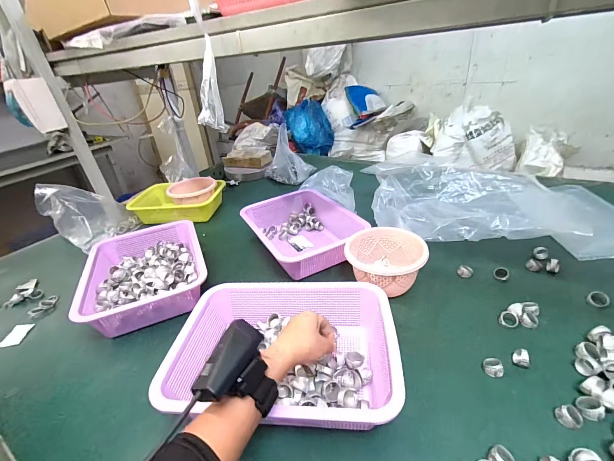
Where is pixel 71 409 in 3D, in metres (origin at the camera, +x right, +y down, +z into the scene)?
(-0.332, 0.253, 0.431)

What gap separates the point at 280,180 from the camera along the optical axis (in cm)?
110.7

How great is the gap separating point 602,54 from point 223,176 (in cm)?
175.1

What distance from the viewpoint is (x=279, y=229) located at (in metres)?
0.817

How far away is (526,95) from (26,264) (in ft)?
6.951

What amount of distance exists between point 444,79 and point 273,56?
1.264 metres

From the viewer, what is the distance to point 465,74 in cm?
165.8

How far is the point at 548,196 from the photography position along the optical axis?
78.1cm

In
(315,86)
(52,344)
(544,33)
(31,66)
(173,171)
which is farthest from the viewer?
(315,86)

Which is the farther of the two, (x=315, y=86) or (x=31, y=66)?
(x=315, y=86)

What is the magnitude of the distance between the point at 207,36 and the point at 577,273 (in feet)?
2.607

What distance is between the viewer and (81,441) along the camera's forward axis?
1.286ft

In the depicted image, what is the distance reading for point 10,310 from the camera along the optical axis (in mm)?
633

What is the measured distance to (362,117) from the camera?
170.0 cm

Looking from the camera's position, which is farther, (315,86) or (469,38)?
(315,86)

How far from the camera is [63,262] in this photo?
832mm

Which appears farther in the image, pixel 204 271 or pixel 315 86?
pixel 315 86

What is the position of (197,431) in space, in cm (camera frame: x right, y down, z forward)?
(-8.6, 15.8, 24.0)

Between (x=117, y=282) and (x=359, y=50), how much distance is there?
1882mm

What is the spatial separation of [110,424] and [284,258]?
35.8 centimetres

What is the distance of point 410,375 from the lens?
1.440 ft

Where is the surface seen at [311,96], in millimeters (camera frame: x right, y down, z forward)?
(31, -877, 2002)

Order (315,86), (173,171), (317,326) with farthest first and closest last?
1. (315,86)
2. (173,171)
3. (317,326)
